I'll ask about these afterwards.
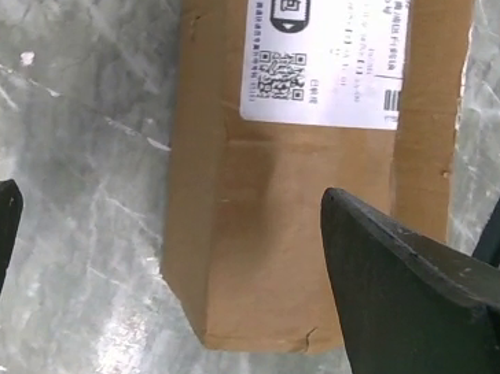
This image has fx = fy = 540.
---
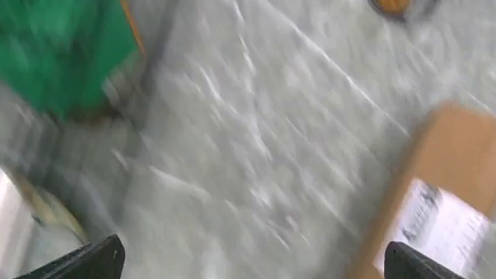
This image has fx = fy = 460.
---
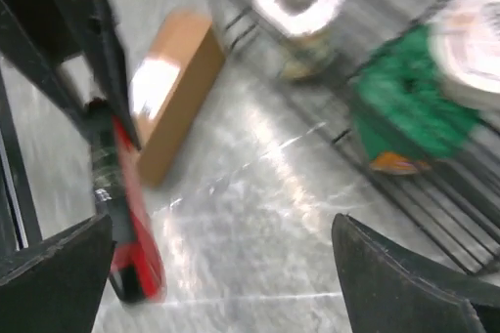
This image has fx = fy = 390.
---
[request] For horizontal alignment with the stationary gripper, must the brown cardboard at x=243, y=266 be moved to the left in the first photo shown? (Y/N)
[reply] Y
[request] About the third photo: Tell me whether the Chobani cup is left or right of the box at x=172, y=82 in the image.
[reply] right
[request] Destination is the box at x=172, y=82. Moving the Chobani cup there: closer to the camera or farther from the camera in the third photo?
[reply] farther
